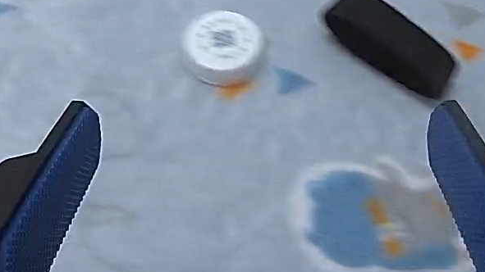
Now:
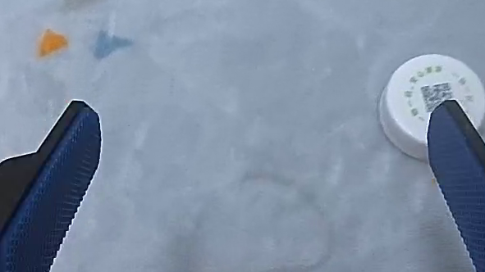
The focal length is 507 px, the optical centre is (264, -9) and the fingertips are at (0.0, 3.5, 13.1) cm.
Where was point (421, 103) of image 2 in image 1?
[210, 42]
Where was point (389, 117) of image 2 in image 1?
[186, 52]
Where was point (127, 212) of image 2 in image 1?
[3, 116]
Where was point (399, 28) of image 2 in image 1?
out of view
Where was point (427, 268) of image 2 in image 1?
[215, 158]
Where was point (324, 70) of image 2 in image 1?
[147, 23]
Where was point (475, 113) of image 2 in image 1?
[251, 51]
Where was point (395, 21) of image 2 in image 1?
out of view
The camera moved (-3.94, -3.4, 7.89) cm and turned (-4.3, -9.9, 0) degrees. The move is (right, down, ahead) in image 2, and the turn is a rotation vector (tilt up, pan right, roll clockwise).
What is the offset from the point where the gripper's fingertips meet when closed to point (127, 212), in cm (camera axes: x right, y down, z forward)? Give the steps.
Match in image 1: (3, 116)
Lens distortion: large, but it mostly cancels out here
With the camera's turn undone = (3, 116) rotated by (4.3, 9.9, 0) degrees = (109, 69)
Parallax in y = 69 - 212 = -143 px
Pixels from centre = 69 - (-9) = 78 px
Depth = (focal length * move down - pixels from centre * move ahead) / parallax = (507 * (-3.4) - 78 * 7.89) / (-143) = (-1723.8 - 615.42) / (-143) = -2339.22 / (-143) = 16.4 cm
Right of the camera ~ -4.9 cm
Down from the camera ~ 7.9 cm
From the fingertips = (right, down, depth) - fingertips = (-4.9, 7.9, 16.4) - (0.0, 3.5, 13.1) = (-4.9, 4.4, 3.3) cm
Is that point where the fingertips would close? no
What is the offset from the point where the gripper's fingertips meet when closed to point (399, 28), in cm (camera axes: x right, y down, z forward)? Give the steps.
Match in image 1: out of view, so can't triangulate
Estimated depth ~ 20.6 cm
Right of the camera = (x - centre x) * depth / focal length = (399 - 264) * 20.6 / 507 = 5.5 cm
Down from the camera = (y - centre y) * depth / focal length = (28 - (-9)) * 20.6 / 507 = 1.5 cm
From the fingertips = (right, down, depth) - fingertips = (5.5, 1.5, 20.6) - (0.0, 3.5, 13.1) = (5.5, -2.0, 7.5) cm
Is that point where the fingertips would close? no
